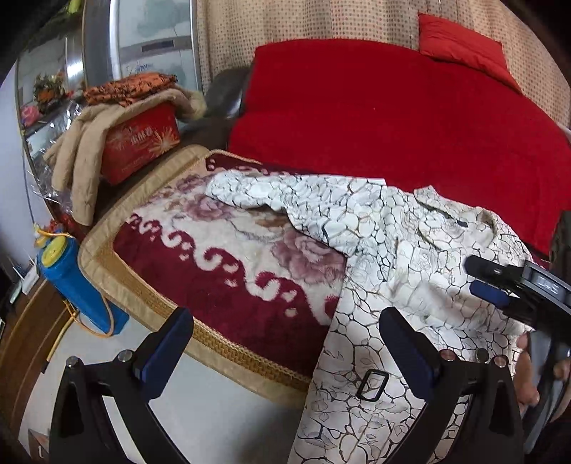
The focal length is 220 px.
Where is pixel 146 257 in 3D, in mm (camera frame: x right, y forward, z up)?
(-281, 379, -23)

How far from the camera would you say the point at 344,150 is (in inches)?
20.95

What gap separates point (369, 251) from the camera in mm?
289

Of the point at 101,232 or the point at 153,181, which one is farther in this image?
the point at 153,181

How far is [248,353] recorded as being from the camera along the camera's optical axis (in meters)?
0.27

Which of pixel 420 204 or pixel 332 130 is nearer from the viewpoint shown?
pixel 420 204

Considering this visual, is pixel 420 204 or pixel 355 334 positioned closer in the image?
pixel 355 334

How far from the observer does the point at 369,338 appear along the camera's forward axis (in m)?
0.23

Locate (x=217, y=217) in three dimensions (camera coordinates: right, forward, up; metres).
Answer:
(-0.139, 0.435, 0.057)

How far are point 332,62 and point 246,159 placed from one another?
1.448ft

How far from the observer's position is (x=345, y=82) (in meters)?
0.51

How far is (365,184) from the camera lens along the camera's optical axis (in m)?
0.37

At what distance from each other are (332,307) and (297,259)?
3.99 inches

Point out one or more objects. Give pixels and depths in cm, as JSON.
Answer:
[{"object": "floral blanket", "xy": [228, 257], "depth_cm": 35.3}]

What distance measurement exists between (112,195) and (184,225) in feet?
1.14

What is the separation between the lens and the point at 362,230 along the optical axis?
0.996 ft

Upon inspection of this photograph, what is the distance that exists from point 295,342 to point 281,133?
577 millimetres

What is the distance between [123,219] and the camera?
49.4cm
